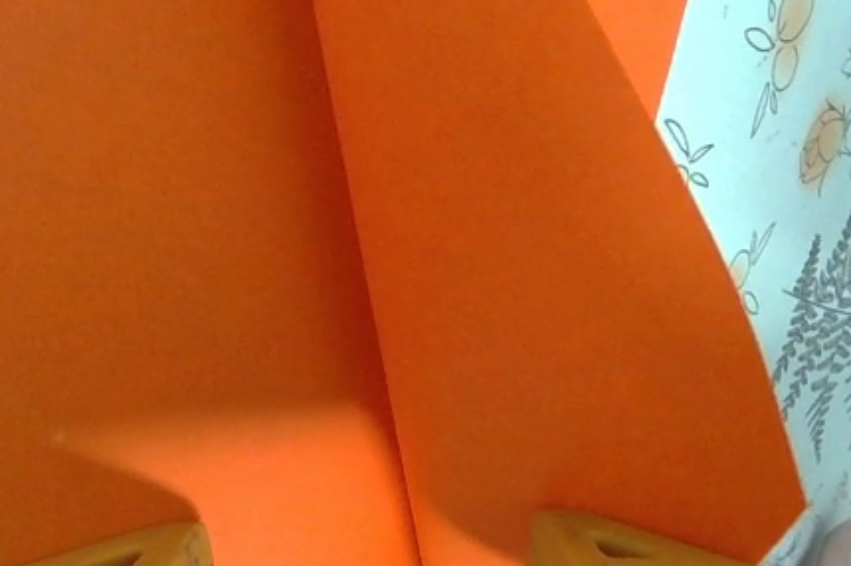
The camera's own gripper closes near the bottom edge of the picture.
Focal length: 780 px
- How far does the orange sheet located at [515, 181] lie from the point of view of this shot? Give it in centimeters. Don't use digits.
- eight centimetres
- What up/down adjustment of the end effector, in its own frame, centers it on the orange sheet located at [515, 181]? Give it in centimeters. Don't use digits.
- five centimetres up
